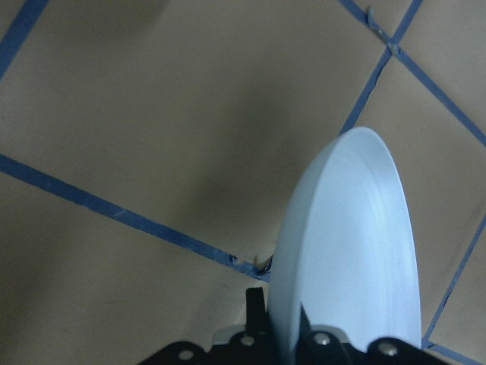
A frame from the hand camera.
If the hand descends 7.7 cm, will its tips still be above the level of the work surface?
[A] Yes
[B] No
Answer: [A]
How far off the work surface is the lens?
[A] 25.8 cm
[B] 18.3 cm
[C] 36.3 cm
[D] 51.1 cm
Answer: [A]
